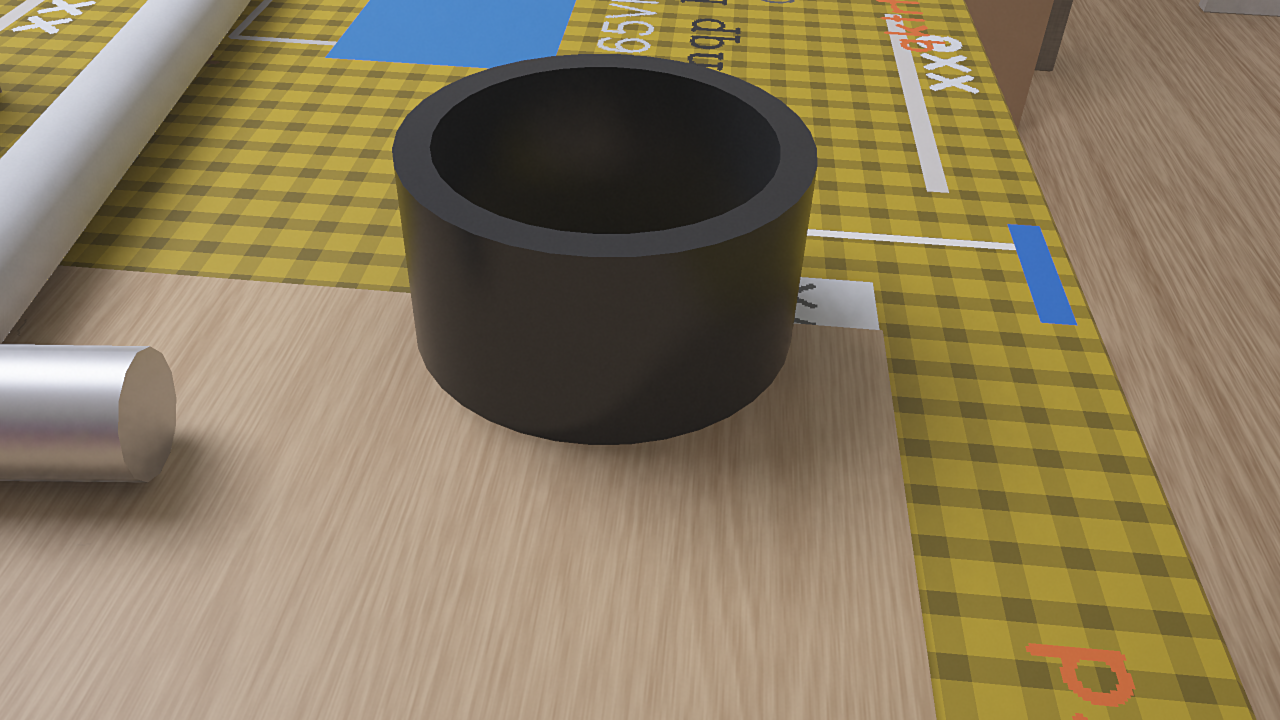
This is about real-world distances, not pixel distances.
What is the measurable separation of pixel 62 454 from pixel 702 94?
0.159 m

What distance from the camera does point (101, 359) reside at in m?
0.202

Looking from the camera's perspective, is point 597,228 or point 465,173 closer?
point 465,173

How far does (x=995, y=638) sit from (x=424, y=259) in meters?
0.132

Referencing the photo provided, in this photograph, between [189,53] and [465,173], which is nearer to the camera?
[465,173]

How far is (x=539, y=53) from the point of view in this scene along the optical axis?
384 millimetres

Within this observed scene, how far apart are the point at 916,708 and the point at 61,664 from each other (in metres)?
0.145

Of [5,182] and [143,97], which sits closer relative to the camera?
[5,182]

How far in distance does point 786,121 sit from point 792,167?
2.1cm

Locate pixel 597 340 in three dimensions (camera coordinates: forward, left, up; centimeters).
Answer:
(20.8, 0.8, 0.4)

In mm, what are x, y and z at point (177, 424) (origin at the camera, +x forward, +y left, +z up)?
(227, 99, -14)

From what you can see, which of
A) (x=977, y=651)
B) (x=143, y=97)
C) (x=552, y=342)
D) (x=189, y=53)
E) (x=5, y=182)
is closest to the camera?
(x=977, y=651)

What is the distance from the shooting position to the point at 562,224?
0.941ft

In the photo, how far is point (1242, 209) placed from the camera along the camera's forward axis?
1868mm

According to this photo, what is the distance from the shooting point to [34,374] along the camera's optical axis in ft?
0.652

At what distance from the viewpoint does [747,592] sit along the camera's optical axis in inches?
7.75

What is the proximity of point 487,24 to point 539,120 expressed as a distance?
6.22 inches

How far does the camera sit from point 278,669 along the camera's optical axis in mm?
181

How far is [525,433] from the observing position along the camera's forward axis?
22.8 centimetres

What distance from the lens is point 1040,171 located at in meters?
1.954

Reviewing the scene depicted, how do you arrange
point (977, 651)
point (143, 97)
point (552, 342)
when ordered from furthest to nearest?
1. point (143, 97)
2. point (552, 342)
3. point (977, 651)

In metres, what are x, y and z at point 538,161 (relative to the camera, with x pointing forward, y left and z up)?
(0.272, 0.026, 0.051)

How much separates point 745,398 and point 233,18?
9.99 inches
